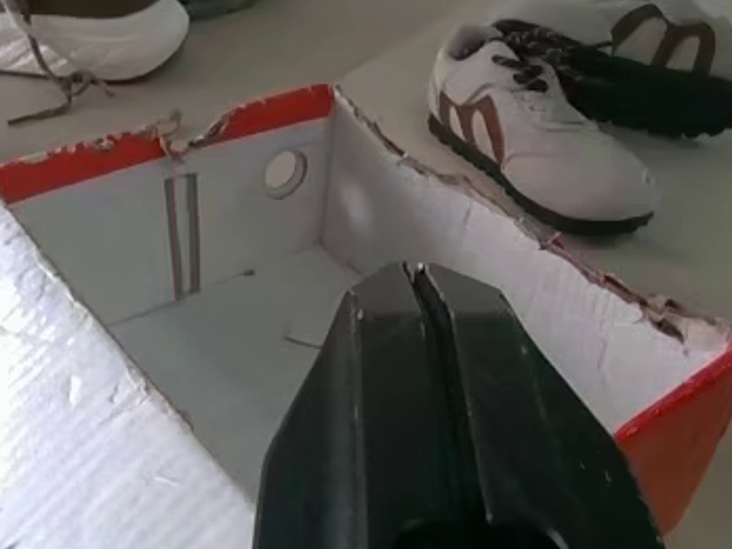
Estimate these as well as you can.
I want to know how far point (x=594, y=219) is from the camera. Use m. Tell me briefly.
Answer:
Depth: 0.366 meters.
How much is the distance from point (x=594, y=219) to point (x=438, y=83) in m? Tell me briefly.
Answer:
About 0.115 meters apart.
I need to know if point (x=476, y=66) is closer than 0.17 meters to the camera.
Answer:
Nope.
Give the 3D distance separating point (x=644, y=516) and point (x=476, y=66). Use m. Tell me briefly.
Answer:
Straight line: 0.361 meters.
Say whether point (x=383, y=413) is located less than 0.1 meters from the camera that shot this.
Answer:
Yep.
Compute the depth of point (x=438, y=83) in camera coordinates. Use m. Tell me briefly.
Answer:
Depth: 0.427 meters.
